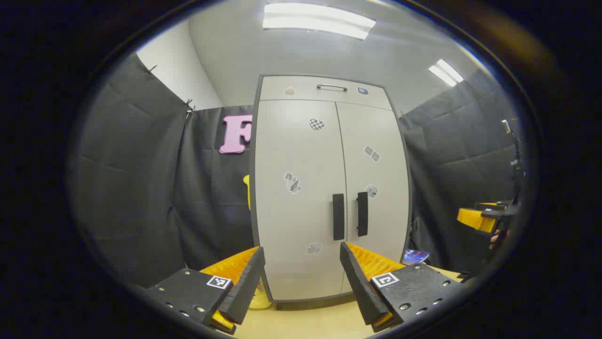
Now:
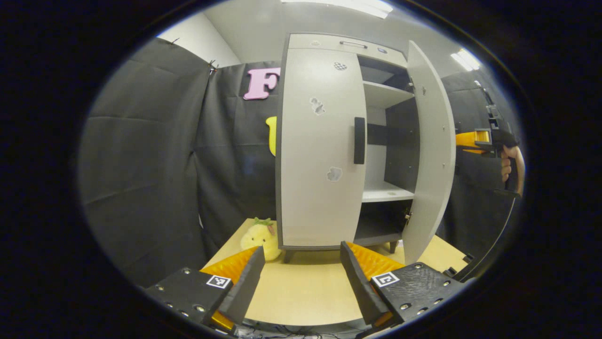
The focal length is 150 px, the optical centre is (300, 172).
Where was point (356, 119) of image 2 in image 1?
[334, 196]
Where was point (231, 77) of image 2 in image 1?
[206, 124]
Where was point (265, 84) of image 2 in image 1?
[241, 136]
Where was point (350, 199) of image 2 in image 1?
[333, 266]
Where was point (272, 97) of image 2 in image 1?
[247, 151]
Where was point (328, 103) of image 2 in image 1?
[303, 175]
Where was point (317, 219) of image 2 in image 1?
[303, 284]
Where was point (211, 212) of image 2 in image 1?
[197, 265]
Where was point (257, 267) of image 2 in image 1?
on the gripper
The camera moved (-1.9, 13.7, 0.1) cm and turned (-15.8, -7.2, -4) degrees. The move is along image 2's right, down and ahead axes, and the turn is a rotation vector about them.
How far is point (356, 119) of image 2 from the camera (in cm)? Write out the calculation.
Same point in image 1: (334, 196)
Lens distortion: too large to triangulate
Depth by eye ≈ 36.7 cm
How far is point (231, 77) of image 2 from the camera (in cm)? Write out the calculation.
Same point in image 1: (206, 124)
Lens distortion: too large to triangulate
Depth by eye ≈ 87.3 cm
